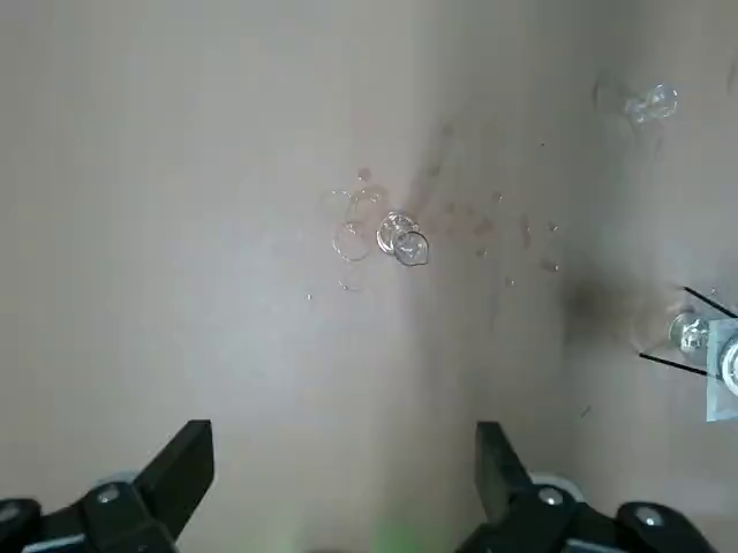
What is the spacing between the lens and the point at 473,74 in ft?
1.912

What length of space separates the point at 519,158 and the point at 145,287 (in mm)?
546

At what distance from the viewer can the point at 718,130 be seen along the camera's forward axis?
60.1 centimetres

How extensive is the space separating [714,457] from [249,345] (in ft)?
2.394

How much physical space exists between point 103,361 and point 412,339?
448 millimetres

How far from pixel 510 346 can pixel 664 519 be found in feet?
1.905

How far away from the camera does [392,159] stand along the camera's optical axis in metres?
0.600

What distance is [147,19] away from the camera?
565mm

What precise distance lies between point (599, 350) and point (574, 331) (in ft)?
0.161

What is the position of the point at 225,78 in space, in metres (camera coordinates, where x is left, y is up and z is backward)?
(0.189, 0.266, -0.579)

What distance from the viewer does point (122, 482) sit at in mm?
102

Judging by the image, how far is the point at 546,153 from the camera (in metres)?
0.602

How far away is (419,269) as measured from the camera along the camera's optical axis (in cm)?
62.7

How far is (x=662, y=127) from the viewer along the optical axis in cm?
59.9

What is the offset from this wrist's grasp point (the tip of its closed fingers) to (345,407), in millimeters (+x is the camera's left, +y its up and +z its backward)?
(30, -133, -505)

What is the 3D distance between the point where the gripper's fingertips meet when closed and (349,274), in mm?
475

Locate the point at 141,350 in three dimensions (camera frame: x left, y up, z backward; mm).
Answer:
(331, -98, -641)

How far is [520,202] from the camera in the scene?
61.3 cm

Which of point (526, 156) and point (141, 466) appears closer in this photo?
point (526, 156)

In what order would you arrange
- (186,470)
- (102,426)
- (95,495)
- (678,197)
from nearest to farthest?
(95,495) < (186,470) < (678,197) < (102,426)

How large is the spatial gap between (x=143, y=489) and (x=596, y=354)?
0.670 meters

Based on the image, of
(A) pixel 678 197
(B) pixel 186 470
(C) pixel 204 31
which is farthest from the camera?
(A) pixel 678 197

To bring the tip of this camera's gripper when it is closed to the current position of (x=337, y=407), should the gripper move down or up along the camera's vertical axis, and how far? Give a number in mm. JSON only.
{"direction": "down", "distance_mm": 133}

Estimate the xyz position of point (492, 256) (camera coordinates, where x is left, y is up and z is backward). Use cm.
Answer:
(-17.0, 3.7, -62.6)

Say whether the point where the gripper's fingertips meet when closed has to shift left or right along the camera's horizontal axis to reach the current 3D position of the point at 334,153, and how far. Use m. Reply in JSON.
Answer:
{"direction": "left", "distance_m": 0.040}

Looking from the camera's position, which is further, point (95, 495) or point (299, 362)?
point (299, 362)

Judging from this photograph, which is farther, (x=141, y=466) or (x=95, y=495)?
(x=141, y=466)
